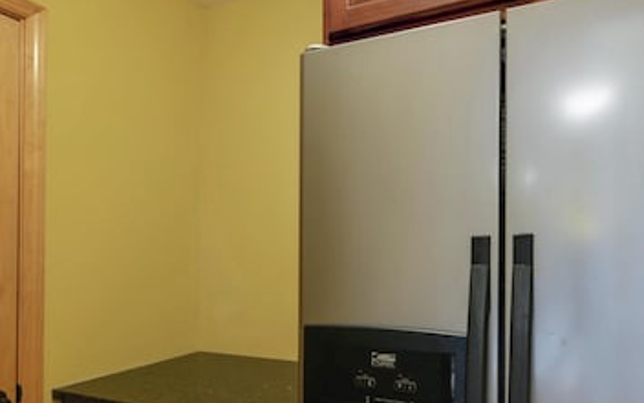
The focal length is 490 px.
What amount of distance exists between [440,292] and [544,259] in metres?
0.19

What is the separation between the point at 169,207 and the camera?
7.10 feet

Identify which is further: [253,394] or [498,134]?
[253,394]

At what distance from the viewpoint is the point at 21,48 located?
1706mm

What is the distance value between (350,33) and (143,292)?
1.35 m

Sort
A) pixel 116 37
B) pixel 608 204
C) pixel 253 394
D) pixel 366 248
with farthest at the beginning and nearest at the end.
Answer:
pixel 116 37
pixel 253 394
pixel 366 248
pixel 608 204

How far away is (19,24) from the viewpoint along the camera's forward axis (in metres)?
1.72

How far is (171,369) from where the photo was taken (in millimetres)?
1925

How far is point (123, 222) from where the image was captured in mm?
1968

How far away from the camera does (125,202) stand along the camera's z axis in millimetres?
1982

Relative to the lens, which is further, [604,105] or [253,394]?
[253,394]

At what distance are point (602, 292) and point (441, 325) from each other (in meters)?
0.28

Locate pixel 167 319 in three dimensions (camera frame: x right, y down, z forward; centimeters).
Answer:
(-64, 51, 210)

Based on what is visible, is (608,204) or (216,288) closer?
(608,204)

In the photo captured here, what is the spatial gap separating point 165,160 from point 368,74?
1358mm

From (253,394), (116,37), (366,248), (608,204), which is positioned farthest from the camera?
(116,37)

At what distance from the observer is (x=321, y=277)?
103cm

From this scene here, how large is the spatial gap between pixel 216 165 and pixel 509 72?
5.29 ft

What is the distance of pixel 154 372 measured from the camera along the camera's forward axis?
1870mm

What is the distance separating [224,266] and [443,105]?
151 centimetres

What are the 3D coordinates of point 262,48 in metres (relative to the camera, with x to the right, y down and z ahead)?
(-0.23, -0.62, 2.20)

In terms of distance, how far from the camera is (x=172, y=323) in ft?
6.97

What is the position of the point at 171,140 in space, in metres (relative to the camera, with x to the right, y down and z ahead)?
(-0.62, -0.24, 2.20)
